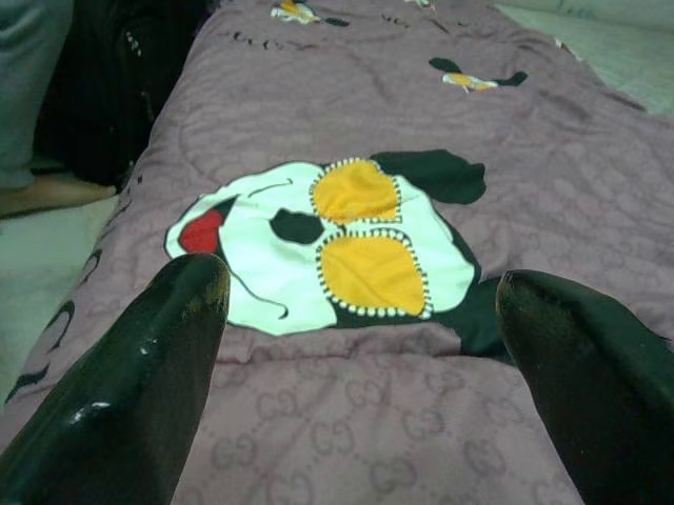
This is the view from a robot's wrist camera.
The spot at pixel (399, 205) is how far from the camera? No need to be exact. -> About 0.32 metres
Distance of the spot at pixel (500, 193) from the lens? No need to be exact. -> About 0.36 metres
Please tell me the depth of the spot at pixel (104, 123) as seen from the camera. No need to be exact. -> About 0.86 metres
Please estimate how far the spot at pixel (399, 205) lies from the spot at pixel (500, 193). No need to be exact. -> About 0.10 metres
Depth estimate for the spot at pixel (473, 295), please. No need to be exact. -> About 0.26 metres
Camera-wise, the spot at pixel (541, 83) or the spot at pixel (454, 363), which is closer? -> The spot at pixel (454, 363)
